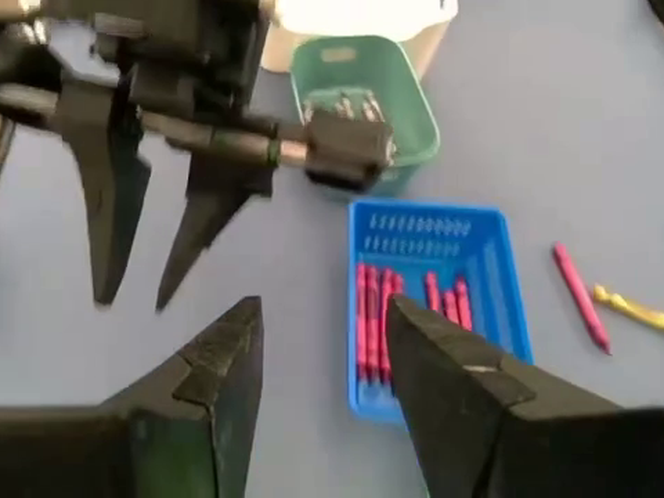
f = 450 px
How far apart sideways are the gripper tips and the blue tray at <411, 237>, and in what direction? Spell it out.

Nine centimetres right.

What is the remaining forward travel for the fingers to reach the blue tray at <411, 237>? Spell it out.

Twenty-four centimetres.

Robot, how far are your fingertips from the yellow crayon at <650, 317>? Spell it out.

Thirty-six centimetres.

